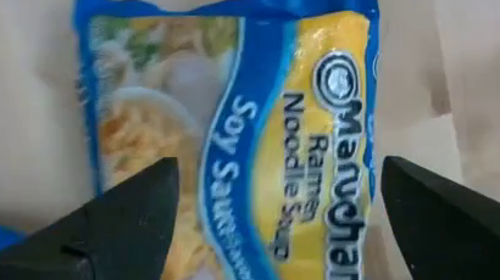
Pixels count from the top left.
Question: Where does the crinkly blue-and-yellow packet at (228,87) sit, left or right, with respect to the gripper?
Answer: Left, no doubt.

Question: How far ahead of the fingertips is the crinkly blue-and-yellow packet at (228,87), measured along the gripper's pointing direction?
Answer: About 41 mm, forward only.

